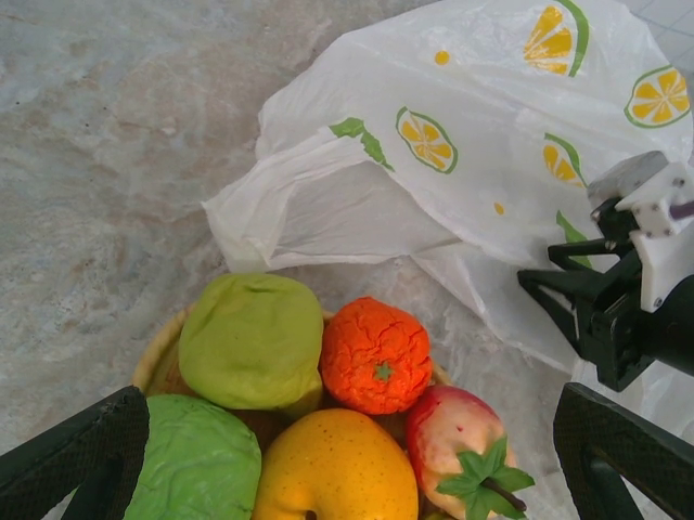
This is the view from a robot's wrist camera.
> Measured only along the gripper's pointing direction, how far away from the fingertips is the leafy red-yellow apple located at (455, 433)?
Around 7.0 cm to go.
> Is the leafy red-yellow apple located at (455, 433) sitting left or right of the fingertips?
That's right.
